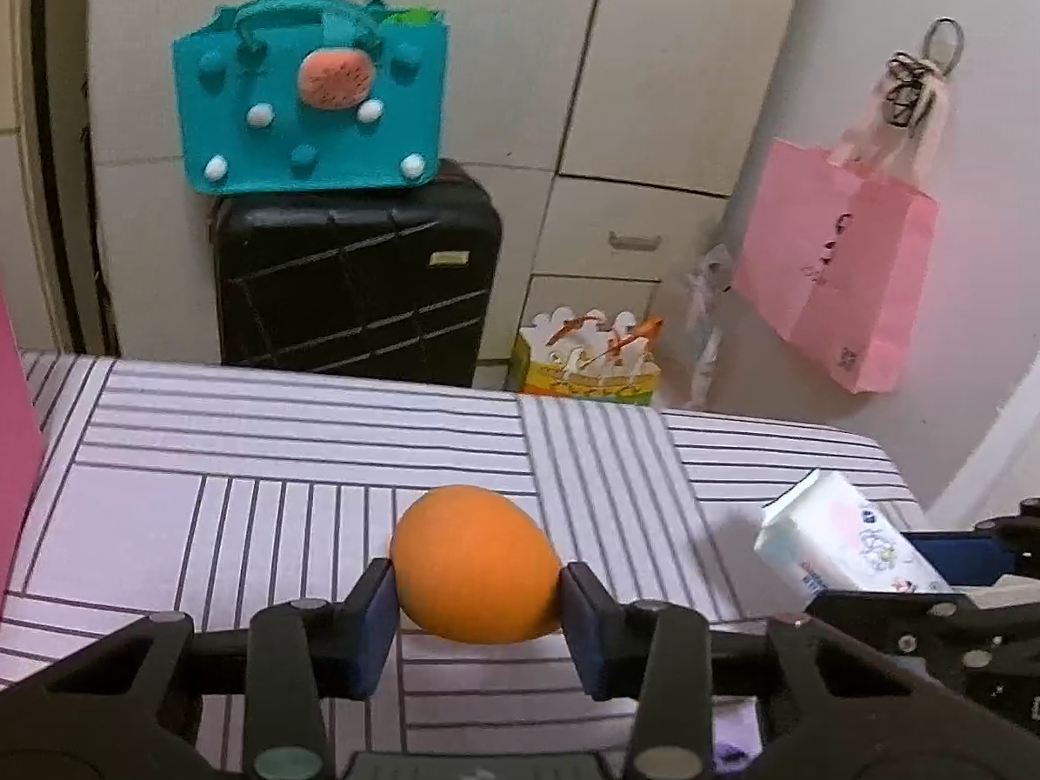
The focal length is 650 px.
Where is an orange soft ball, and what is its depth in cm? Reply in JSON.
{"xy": [473, 564], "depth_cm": 14.2}
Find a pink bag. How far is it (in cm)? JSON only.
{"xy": [836, 255], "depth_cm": 70.7}
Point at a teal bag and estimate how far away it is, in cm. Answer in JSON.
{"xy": [294, 90], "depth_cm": 59.5}
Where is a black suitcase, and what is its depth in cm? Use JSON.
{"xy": [347, 282], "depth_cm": 72.9}
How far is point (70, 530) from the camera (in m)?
0.188
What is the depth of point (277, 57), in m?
0.566
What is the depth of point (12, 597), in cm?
16.4
